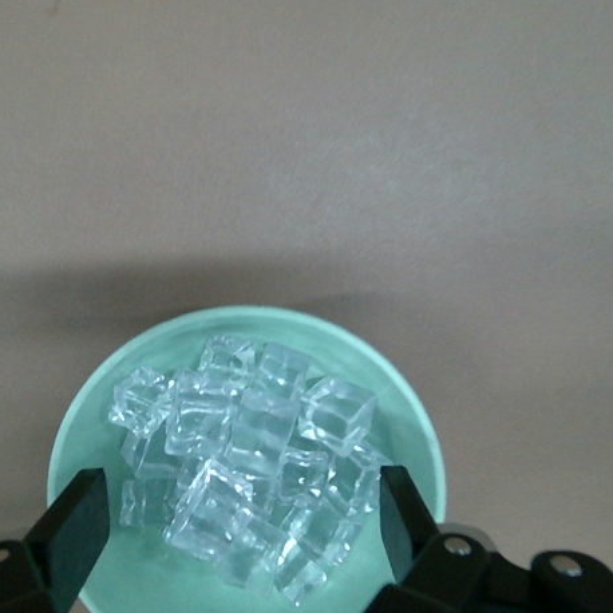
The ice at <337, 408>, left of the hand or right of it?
Right.
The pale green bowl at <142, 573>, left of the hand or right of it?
Left.
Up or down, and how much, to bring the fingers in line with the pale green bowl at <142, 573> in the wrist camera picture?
52mm down.
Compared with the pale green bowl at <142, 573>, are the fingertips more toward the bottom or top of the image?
Top.
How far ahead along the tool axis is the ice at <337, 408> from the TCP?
36mm.
